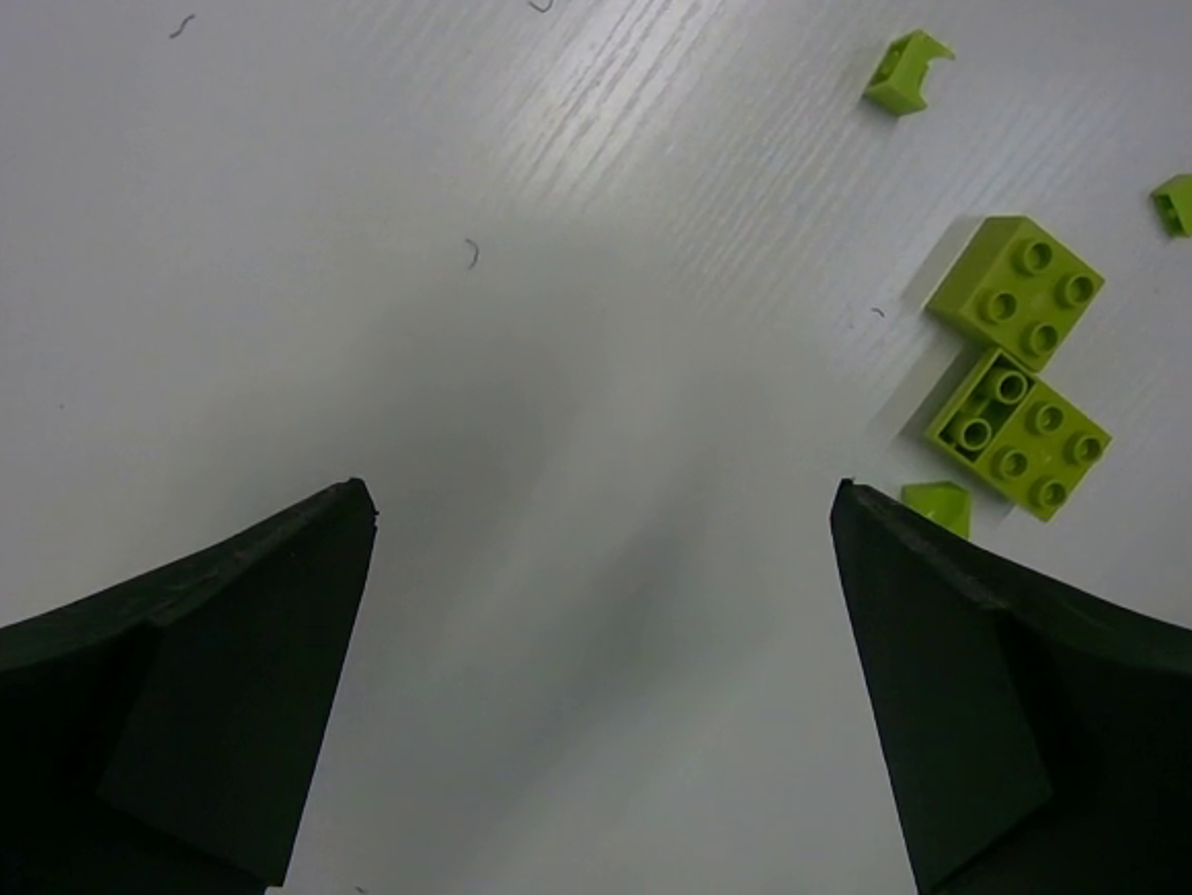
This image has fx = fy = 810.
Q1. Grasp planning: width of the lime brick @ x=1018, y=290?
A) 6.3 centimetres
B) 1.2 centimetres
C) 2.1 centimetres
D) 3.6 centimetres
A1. D

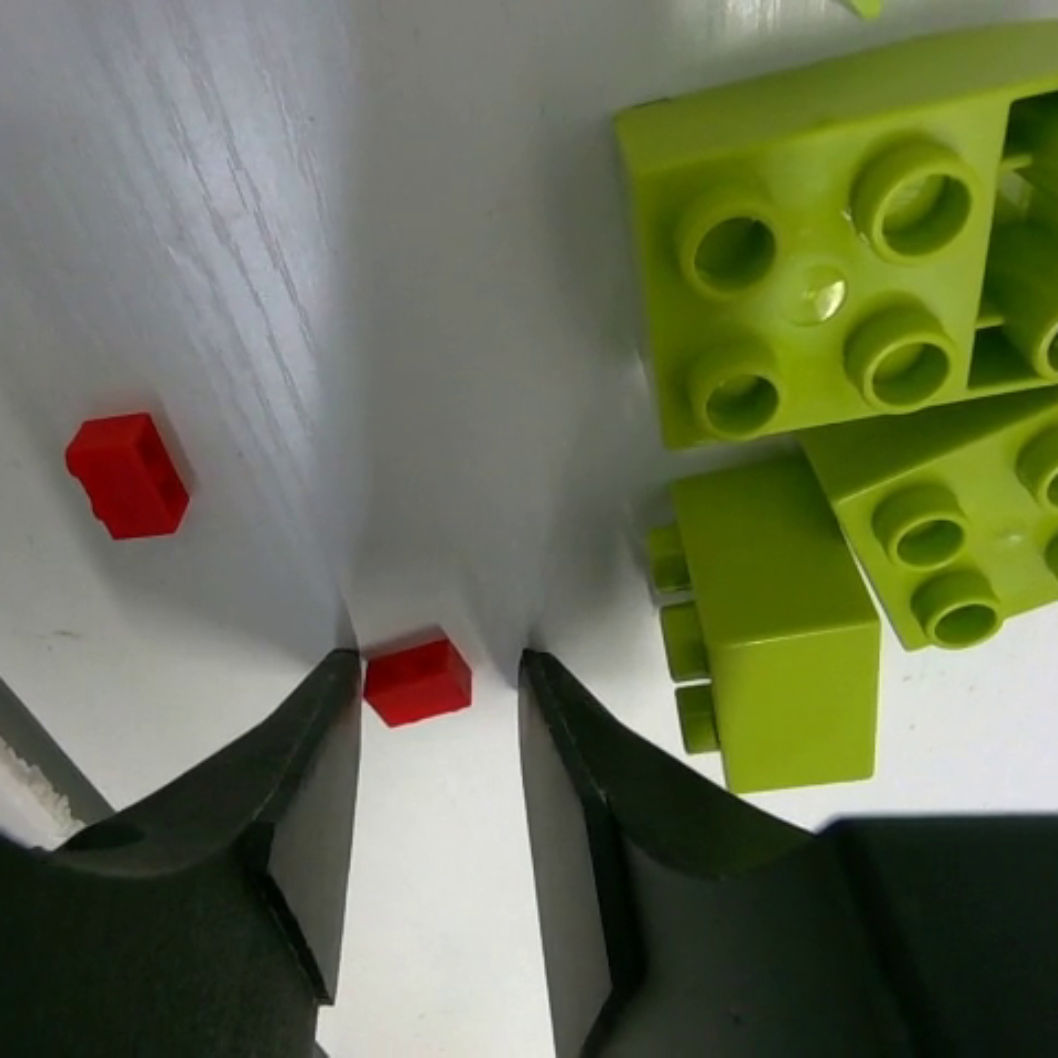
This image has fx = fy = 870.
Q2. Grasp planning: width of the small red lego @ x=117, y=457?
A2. 1.2 centimetres.

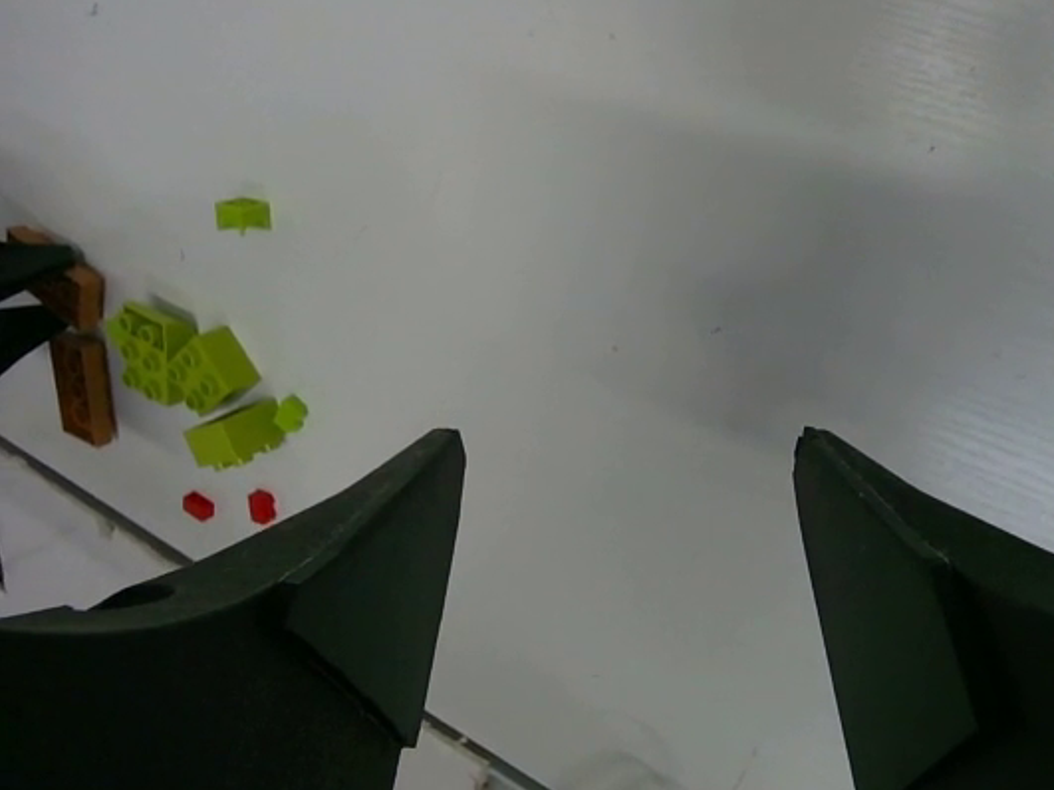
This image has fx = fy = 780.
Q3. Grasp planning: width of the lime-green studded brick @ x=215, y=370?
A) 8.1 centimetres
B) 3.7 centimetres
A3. B

